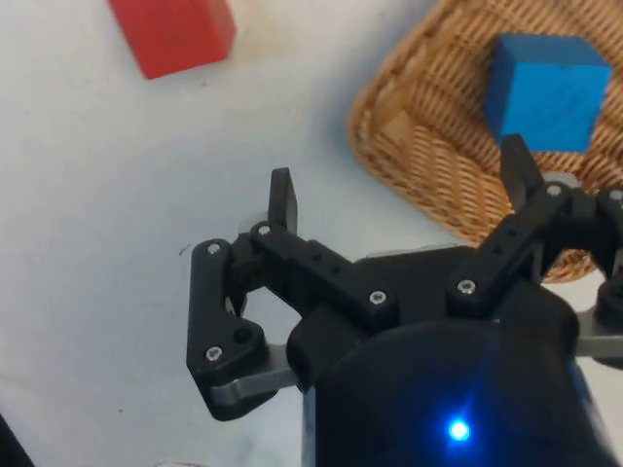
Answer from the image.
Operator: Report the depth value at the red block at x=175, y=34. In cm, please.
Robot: 31.2
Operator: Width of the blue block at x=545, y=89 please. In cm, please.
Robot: 6.7
